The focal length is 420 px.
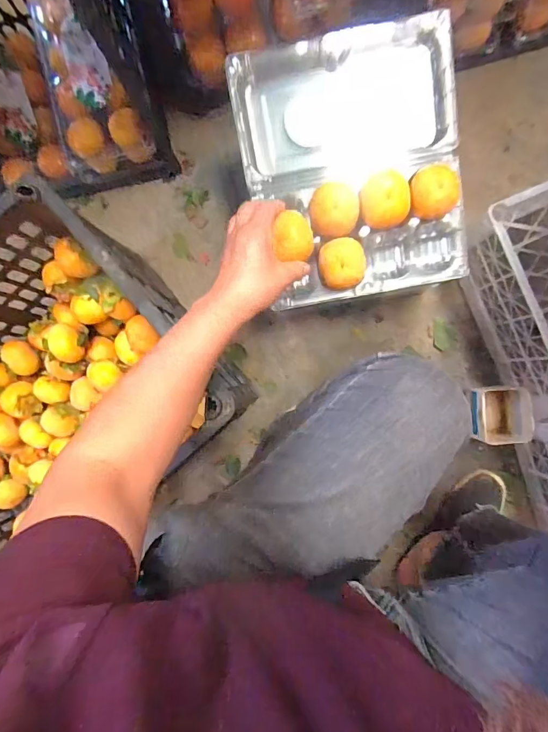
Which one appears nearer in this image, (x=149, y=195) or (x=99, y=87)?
(x=99, y=87)

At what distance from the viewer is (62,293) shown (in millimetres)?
596

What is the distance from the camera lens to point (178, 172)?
2.470 ft

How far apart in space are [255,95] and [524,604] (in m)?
0.625

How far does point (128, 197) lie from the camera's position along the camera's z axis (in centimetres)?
77.7

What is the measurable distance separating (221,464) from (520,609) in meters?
0.486

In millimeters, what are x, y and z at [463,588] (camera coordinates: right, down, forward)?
(199, 233, 416)

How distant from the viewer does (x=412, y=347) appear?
2.376 feet

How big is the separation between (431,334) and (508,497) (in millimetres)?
313

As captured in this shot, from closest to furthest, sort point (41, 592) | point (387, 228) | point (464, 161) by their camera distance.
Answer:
point (41, 592) < point (387, 228) < point (464, 161)

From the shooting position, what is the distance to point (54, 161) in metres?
0.710

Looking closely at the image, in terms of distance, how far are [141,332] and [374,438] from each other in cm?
34.6

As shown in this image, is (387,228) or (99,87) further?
(99,87)

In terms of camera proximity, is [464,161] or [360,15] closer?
[360,15]

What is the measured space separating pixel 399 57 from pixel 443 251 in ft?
0.762

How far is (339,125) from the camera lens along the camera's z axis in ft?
1.805

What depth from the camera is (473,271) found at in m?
0.674

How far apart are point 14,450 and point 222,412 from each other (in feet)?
1.435

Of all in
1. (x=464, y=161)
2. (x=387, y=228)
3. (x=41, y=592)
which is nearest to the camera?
(x=41, y=592)

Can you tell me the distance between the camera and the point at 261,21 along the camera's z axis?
63.6 cm

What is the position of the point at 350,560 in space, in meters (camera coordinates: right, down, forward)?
(0.074, 0.187, 0.386)

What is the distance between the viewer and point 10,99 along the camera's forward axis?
28.21 inches

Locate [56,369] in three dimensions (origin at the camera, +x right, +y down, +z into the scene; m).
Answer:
(-0.326, 0.007, 0.636)
